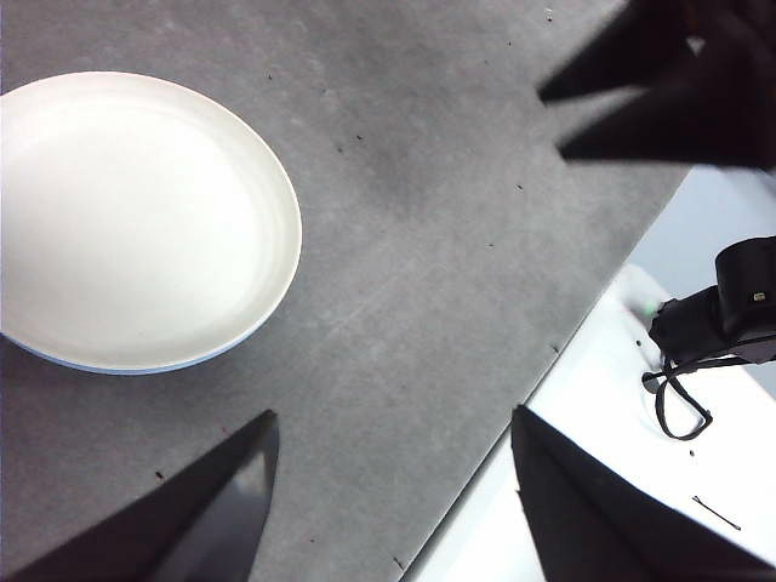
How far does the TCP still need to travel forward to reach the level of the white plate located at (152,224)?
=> Something like 22 centimeters.
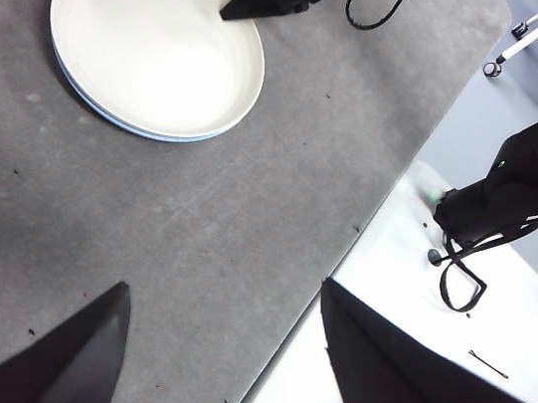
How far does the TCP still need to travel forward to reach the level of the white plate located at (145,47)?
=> Something like 36 centimeters.
